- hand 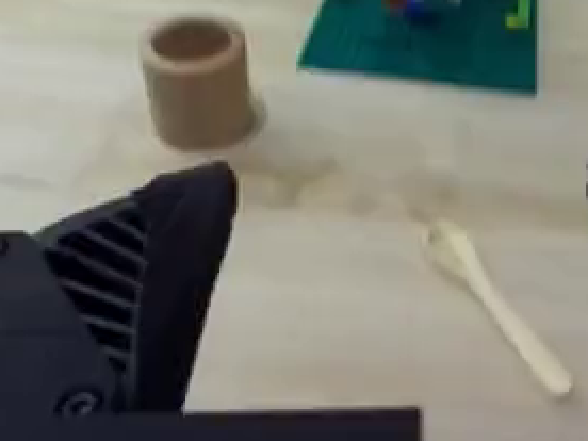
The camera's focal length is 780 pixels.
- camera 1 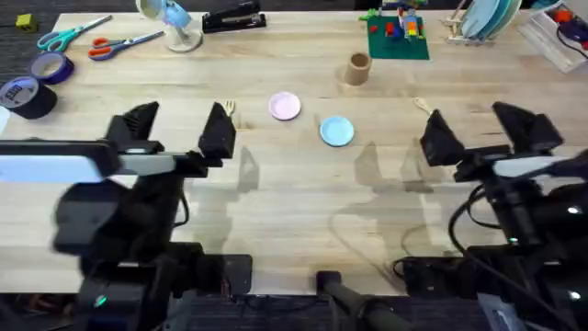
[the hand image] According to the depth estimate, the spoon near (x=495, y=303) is 37.6 cm from the camera.
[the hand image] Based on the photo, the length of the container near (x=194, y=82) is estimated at 8.0 cm.
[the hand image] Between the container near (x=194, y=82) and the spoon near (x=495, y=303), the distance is 19.8 cm.
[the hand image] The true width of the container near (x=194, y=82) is 5.6 cm.
